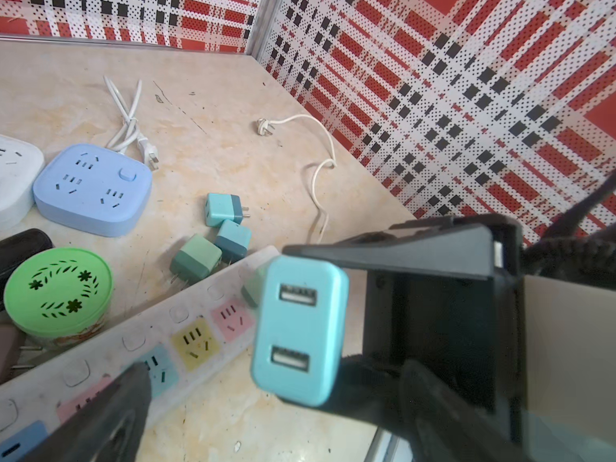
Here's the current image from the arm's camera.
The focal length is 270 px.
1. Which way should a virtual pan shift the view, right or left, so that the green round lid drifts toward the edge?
right
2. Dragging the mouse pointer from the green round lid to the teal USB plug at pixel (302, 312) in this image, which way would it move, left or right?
right
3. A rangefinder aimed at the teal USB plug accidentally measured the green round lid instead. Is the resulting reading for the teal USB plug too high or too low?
too high
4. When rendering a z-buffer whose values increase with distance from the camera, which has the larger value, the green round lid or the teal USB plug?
the green round lid
